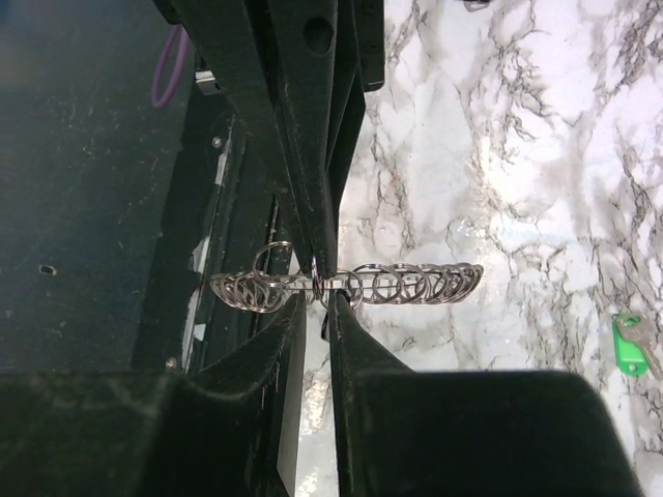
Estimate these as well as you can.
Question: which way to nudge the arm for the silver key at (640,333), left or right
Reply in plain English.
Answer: Right, that's it.

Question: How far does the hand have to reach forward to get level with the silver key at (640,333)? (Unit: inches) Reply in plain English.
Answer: Still 3 inches.

